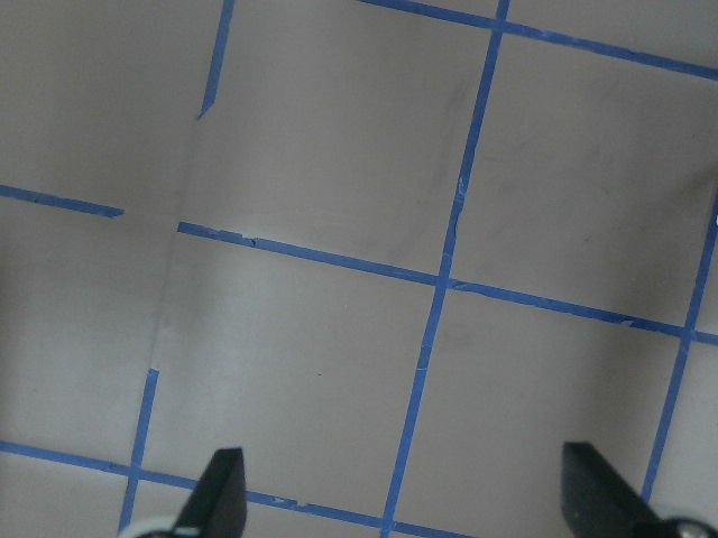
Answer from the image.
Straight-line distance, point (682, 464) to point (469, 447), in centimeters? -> around 20.6 cm
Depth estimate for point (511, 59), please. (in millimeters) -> around 471 mm
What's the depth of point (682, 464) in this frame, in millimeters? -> around 494 mm
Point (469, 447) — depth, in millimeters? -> around 493 mm
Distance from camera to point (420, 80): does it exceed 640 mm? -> nope
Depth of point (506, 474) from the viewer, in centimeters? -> around 49.4 cm
